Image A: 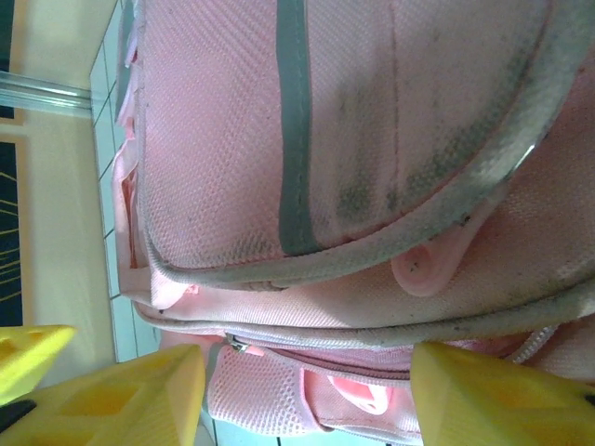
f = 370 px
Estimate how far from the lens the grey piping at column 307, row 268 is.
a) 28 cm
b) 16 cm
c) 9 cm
c) 9 cm
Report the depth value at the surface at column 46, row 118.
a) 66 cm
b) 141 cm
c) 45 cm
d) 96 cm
a) 66 cm
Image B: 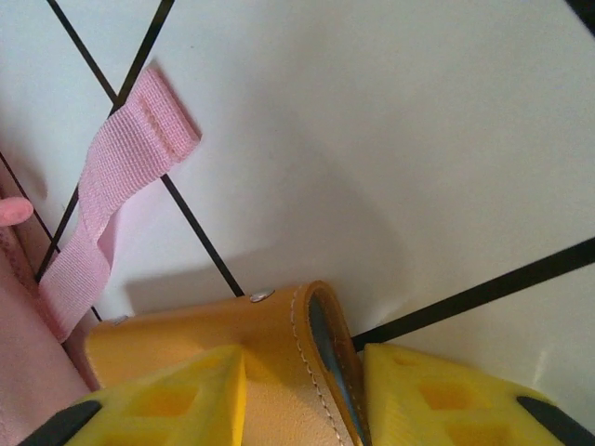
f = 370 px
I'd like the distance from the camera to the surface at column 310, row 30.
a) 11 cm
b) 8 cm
b) 8 cm
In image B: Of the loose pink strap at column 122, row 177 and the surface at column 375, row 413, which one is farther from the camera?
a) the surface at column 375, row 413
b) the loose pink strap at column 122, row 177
b) the loose pink strap at column 122, row 177
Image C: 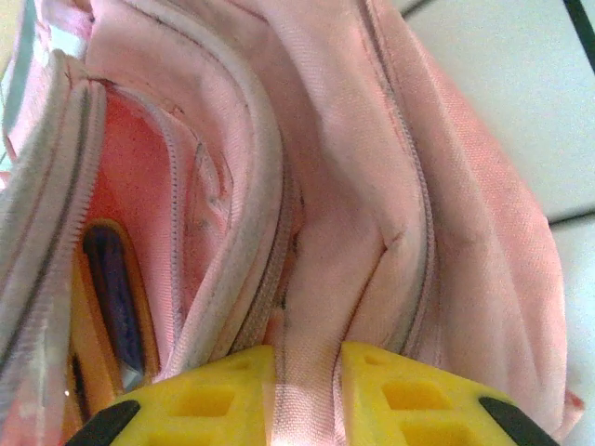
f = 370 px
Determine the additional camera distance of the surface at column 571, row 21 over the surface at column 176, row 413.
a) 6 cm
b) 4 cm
a) 6 cm
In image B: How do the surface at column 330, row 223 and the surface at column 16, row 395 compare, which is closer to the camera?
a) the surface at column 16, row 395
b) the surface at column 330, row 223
b) the surface at column 330, row 223
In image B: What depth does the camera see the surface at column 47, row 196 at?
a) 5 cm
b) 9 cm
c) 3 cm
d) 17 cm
d) 17 cm
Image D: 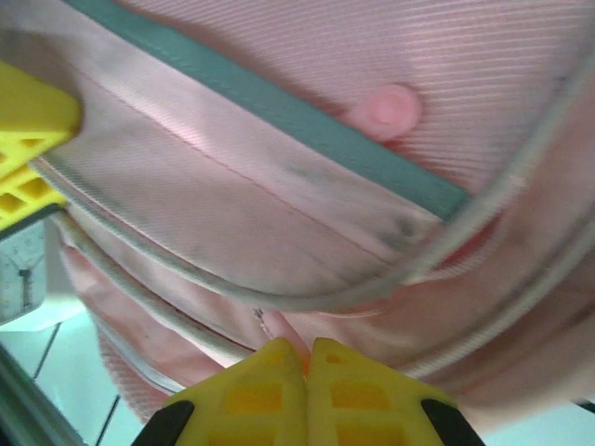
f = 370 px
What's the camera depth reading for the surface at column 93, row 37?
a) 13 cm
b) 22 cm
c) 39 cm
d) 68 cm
a) 13 cm
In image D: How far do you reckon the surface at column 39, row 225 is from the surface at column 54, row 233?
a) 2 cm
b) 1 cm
a) 2 cm
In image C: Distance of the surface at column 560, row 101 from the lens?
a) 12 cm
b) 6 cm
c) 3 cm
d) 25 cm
a) 12 cm
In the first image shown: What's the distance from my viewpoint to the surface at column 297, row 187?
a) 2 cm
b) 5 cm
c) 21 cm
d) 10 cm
d) 10 cm
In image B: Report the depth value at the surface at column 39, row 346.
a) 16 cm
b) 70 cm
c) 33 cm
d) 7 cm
a) 16 cm
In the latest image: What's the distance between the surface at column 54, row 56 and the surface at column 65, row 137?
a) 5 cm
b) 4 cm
b) 4 cm
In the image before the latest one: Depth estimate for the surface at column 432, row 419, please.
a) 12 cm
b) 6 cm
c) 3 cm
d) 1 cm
b) 6 cm
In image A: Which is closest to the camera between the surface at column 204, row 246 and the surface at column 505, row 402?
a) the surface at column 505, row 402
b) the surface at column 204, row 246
a) the surface at column 505, row 402
